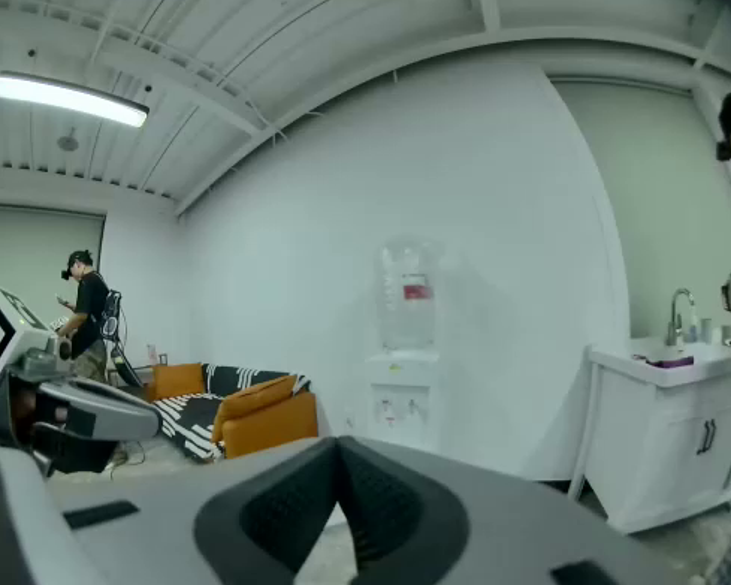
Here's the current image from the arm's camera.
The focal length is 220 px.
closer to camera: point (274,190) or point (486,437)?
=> point (486,437)
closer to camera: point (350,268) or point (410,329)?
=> point (410,329)
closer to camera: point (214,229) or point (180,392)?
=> point (180,392)
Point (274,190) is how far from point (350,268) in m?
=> approx. 1.12 m
